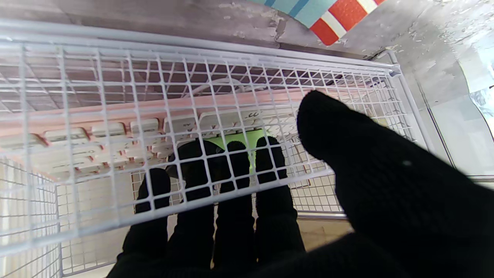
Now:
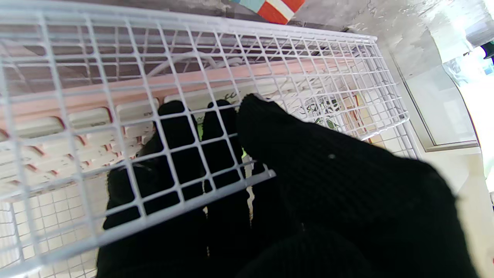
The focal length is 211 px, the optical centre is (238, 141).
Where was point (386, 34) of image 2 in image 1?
[418, 59]
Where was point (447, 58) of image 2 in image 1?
[473, 90]
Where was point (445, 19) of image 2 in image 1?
[480, 49]
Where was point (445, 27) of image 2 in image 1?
[478, 57]
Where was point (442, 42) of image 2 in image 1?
[474, 71]
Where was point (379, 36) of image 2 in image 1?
[410, 61]
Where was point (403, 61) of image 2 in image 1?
[431, 86]
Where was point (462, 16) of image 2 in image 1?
out of view
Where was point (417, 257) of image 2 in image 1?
on the gripper
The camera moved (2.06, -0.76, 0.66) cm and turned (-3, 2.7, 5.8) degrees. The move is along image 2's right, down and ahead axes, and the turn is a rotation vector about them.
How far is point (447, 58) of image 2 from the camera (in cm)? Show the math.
Same point in image 1: (473, 90)
Lens distortion: too large to triangulate
Estimated depth ≈ 55.0 cm
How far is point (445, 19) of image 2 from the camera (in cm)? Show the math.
Same point in image 1: (480, 49)
Lens distortion: too large to triangulate
Estimated depth ≈ 27.2 cm
